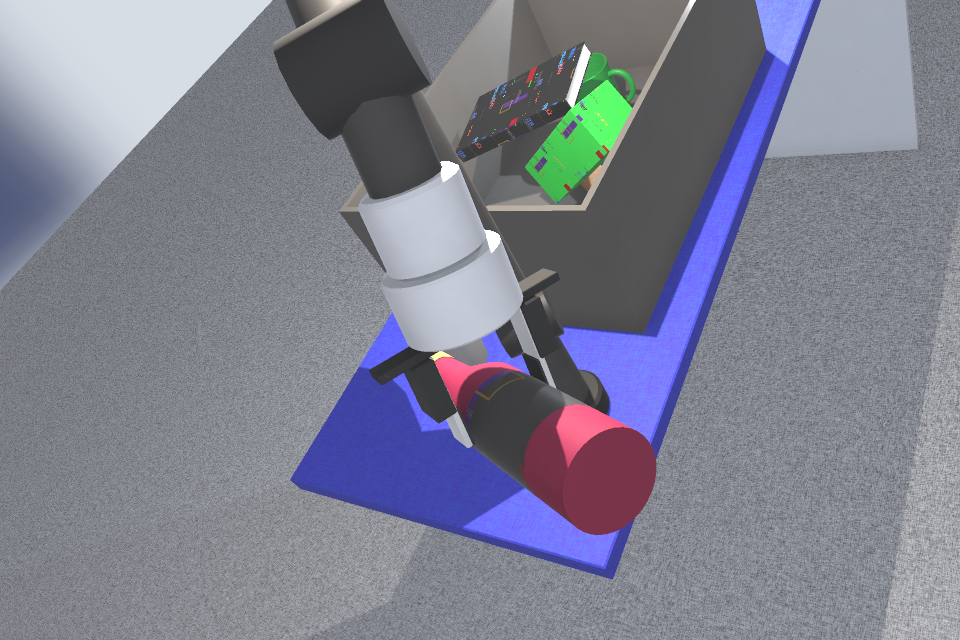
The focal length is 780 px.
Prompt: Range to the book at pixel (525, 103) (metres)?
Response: 1.143

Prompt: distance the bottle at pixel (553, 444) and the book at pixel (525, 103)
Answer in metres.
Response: 0.825

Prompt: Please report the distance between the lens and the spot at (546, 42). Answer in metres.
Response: 1.464

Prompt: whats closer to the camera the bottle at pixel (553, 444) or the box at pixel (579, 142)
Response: bottle

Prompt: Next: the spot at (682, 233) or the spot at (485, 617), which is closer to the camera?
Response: spot at (682, 233)

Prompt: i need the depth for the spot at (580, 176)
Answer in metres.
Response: 1.112

